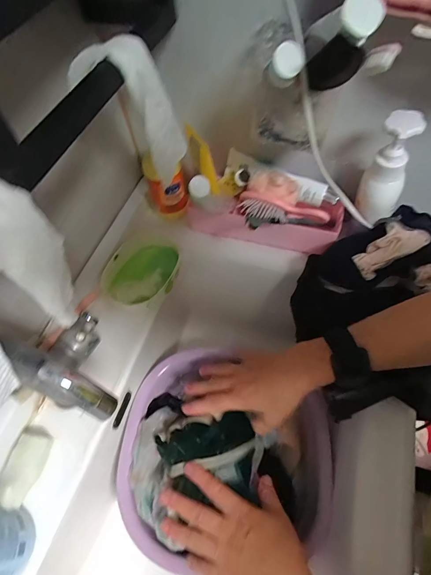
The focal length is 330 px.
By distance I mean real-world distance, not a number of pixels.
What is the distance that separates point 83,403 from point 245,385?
0.592 feet

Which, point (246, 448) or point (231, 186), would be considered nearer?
point (246, 448)

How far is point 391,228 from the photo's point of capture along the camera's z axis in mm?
417

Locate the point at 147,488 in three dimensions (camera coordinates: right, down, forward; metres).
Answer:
(-0.088, 0.260, 0.428)

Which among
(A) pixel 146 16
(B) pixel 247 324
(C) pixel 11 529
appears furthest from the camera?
(B) pixel 247 324

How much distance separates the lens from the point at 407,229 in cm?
41.2

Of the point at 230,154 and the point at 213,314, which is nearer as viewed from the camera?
the point at 230,154

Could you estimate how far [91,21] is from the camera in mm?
409

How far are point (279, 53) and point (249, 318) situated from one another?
410mm

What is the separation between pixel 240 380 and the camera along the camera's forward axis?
386mm

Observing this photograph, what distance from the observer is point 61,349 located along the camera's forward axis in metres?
0.399

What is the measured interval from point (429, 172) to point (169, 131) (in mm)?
360

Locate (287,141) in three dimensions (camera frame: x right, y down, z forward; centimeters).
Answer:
(8.9, -17.9, 40.5)

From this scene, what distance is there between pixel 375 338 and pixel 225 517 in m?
0.243

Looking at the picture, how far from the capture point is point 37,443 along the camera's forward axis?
40.0 cm

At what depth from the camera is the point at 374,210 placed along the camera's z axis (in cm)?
45.8

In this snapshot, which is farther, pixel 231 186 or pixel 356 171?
pixel 231 186

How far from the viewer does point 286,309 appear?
1.887ft

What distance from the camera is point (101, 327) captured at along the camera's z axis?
47.5 cm

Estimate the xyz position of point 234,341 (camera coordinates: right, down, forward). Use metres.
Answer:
(0.037, 0.103, 0.632)

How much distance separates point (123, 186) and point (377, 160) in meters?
0.392

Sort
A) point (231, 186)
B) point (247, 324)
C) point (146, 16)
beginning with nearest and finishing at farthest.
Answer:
point (146, 16)
point (231, 186)
point (247, 324)

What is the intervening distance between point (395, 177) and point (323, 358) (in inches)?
9.62
